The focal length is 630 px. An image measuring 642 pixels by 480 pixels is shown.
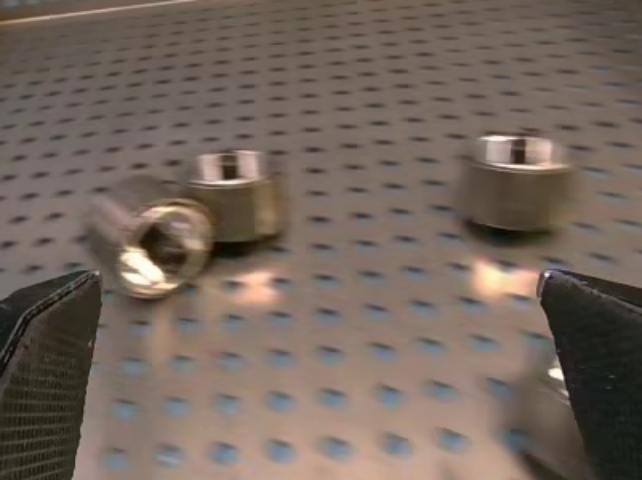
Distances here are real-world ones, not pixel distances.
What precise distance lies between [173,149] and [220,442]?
15.3 centimetres

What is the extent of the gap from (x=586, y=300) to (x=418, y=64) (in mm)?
252

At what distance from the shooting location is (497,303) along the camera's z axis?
20.8 cm

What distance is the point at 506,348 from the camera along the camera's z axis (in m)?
0.20

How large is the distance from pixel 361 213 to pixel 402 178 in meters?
0.03

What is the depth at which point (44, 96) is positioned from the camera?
32.9 centimetres

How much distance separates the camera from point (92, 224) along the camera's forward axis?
23.2 cm

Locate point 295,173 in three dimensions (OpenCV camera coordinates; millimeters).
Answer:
(-11, -28, 266)

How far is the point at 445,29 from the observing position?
354 millimetres

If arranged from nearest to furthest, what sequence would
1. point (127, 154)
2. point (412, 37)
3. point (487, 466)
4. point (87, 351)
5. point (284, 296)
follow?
1. point (87, 351)
2. point (487, 466)
3. point (284, 296)
4. point (127, 154)
5. point (412, 37)

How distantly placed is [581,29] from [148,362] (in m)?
0.28

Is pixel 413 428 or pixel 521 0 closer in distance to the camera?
pixel 413 428

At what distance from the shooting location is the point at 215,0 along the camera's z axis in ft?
1.34

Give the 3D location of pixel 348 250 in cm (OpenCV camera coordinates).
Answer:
(0.9, 0.4, 23.0)

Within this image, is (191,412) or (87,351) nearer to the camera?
(87,351)

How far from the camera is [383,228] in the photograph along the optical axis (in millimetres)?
238

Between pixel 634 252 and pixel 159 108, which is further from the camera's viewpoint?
pixel 159 108

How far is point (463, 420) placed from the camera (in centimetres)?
17.7

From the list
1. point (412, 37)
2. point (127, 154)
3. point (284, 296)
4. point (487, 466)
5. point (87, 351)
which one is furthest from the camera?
point (412, 37)

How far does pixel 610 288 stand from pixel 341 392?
0.10 m

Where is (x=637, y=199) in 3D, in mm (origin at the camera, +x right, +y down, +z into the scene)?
(114, -15, 242)

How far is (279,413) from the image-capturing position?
18.1 centimetres

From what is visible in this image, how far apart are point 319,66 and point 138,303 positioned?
0.17 metres
